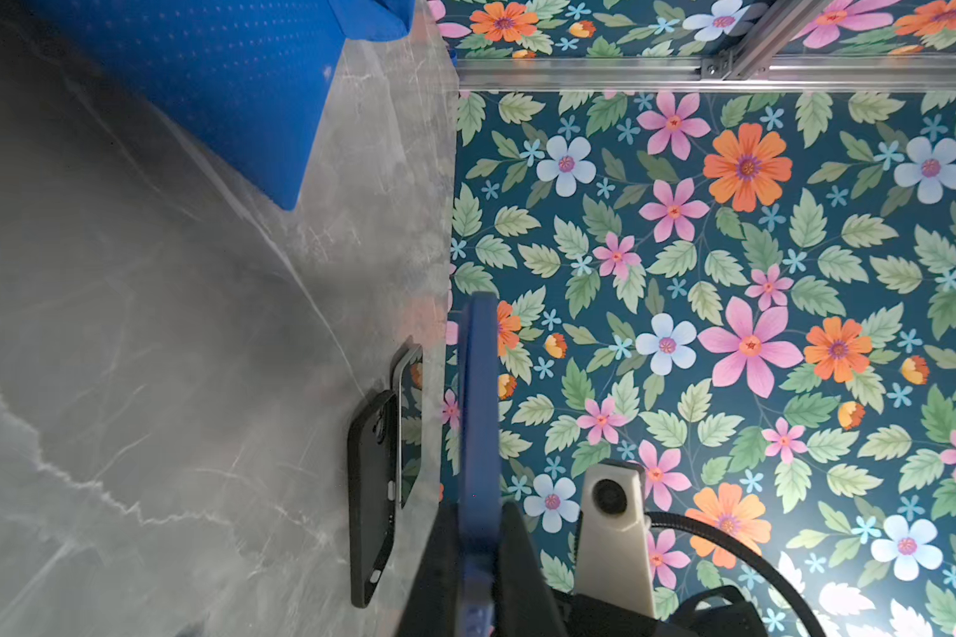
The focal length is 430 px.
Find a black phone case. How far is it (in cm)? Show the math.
Pixel: (374, 428)
Opposite edges: (372, 397), (372, 594)
Apparent size = 594 − 397 = 197 px
Physical size ≈ 16.2 cm
Distance = focal length × physical size / apparent size = 430 × 16.2 / 197 = 35.4 cm
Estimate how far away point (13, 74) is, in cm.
10.5
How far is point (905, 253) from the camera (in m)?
0.599
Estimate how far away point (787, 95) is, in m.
0.613
